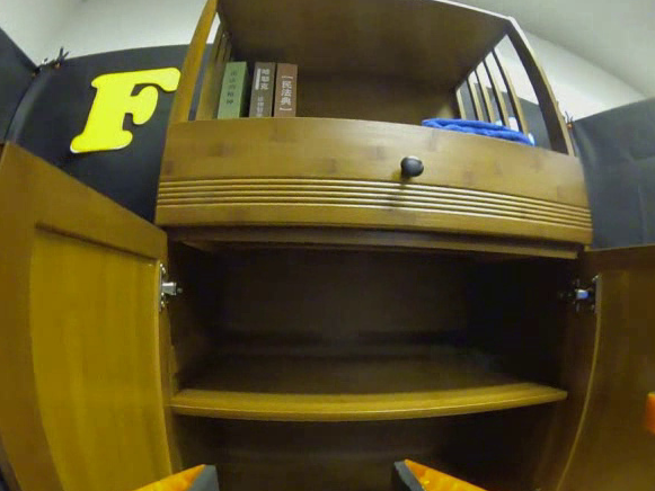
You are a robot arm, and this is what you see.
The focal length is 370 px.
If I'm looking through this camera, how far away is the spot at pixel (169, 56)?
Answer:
That's 35.9 in.
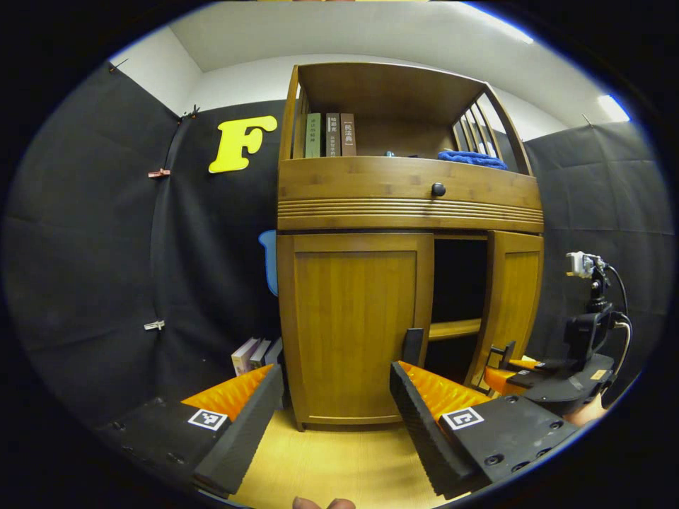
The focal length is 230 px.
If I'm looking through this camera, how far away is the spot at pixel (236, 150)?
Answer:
That's 32.1 in.
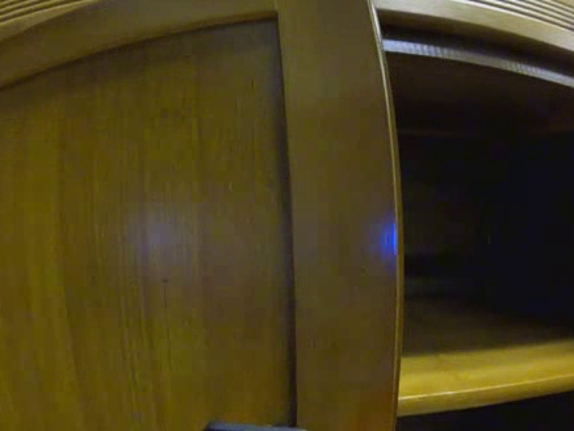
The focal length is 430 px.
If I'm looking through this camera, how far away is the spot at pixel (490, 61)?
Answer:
That's 8.4 in.
